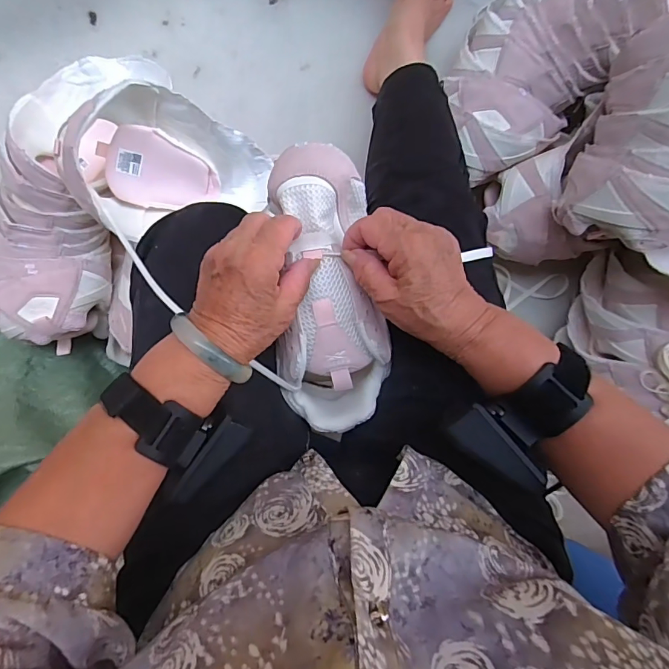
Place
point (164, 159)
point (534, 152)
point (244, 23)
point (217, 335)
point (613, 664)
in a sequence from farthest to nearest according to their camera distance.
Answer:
point (244, 23) > point (534, 152) > point (164, 159) > point (217, 335) > point (613, 664)

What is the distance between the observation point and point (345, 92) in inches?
25.03

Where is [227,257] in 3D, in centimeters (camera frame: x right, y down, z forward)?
(-7.0, -5.1, 27.8)

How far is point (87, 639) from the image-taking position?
22.7 cm

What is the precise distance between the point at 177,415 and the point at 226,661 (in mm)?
126

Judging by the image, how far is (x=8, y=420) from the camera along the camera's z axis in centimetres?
51.0

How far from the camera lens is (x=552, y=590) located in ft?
0.721

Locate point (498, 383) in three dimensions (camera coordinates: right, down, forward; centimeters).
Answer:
(10.5, 3.1, 29.8)

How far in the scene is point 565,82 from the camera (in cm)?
54.9

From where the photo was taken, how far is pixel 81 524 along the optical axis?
237mm

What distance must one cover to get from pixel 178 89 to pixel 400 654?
2.377 ft

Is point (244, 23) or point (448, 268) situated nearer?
point (448, 268)

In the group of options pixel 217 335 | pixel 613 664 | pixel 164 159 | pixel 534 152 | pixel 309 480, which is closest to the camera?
pixel 613 664

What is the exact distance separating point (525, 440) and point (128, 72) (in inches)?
24.24

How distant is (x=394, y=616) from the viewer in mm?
215

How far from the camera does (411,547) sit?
0.772ft

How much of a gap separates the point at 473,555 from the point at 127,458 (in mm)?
197

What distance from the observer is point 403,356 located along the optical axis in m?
0.383

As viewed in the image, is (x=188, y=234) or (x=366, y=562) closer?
(x=366, y=562)

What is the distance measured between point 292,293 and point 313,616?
188mm

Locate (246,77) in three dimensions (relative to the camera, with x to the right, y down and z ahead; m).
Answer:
(-0.136, -0.394, 0.639)

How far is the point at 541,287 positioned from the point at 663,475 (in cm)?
49.8

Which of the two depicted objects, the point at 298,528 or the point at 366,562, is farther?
the point at 298,528
